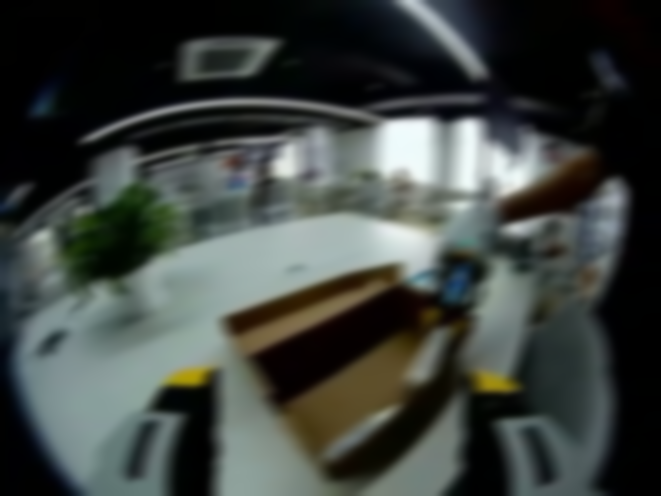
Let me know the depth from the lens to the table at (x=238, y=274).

That's 24.1 inches.

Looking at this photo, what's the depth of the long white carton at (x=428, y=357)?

Approximately 10.3 inches.

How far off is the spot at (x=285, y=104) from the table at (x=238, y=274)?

I get 163.5 inches.

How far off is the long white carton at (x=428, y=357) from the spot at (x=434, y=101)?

Somewhere around 178.1 inches.

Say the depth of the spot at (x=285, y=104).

Estimated at 124.2 inches.

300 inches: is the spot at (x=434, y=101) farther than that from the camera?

no

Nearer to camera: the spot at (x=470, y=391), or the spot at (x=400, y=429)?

Should be the spot at (x=470, y=391).

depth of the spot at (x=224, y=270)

I'd say 25.1 inches.

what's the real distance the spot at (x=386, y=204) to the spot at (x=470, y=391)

Around 131.3 inches.

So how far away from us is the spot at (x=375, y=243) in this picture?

Looks like 33.6 inches.

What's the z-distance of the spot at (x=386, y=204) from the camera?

Roughly 124.6 inches.

